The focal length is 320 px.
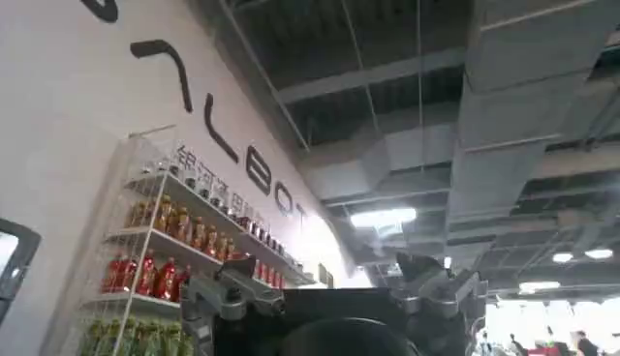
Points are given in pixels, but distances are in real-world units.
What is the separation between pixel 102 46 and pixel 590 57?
12.030 ft

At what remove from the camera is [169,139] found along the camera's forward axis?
2249 millimetres

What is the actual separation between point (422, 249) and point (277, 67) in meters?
5.294

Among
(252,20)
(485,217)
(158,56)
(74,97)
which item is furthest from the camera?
(485,217)

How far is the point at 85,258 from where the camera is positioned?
156.3 cm

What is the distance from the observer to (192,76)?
2675mm

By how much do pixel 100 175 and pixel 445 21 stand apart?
3.492 meters

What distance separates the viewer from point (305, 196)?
5077 mm

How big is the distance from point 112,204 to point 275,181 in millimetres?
2432

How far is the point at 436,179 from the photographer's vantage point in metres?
5.379

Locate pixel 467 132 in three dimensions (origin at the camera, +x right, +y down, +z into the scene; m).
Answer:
(1.770, -0.602, 3.681)

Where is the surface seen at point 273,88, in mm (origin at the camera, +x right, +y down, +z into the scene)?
(-475, -1132, 3793)

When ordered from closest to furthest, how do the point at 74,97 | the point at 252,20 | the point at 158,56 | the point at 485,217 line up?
the point at 74,97 < the point at 158,56 < the point at 252,20 < the point at 485,217

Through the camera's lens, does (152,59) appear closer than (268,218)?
Yes

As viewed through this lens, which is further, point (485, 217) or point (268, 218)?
point (485, 217)

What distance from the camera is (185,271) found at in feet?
6.375

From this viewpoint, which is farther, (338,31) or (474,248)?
(474,248)

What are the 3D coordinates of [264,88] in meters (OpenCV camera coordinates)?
(-0.616, -1.206, 4.040)

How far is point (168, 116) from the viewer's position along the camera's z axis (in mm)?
2320

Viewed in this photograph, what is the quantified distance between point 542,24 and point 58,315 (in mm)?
3584

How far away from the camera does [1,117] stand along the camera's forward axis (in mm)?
1340

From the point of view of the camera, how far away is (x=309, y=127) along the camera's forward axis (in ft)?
16.090

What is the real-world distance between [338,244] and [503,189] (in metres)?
3.221
